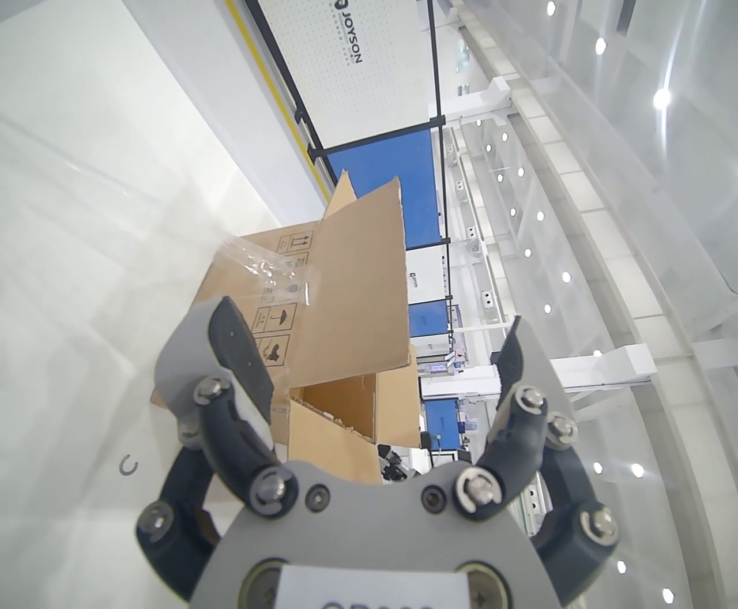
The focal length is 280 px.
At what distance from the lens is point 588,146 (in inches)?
189.02

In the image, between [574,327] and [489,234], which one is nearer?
[574,327]

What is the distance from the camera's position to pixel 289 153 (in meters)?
1.99

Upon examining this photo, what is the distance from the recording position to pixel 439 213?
2.95 m

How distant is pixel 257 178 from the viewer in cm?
159.0

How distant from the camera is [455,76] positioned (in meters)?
6.35

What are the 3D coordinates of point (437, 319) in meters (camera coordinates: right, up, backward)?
(1.074, -0.248, -4.735)

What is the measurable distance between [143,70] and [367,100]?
2.16m

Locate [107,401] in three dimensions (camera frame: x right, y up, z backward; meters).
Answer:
(-0.245, -0.089, -0.237)

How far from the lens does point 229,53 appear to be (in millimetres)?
1419

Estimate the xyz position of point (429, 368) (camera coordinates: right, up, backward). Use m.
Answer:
(1.231, -1.446, -6.219)

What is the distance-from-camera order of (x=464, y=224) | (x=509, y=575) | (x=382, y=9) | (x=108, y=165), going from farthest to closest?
(x=464, y=224)
(x=382, y=9)
(x=108, y=165)
(x=509, y=575)

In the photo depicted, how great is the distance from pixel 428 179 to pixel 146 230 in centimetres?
267.2

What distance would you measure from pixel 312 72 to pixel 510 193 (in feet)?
21.07

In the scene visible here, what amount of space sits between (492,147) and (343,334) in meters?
8.75

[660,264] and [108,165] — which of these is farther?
[660,264]

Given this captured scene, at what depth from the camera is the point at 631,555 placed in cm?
420.2

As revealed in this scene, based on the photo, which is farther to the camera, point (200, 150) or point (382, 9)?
point (382, 9)

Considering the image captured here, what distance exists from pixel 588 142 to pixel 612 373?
13.612 ft

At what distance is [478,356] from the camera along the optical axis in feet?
21.15

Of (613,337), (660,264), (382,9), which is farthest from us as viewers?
(613,337)

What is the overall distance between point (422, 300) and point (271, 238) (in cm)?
406.8

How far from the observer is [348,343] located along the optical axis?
0.23m
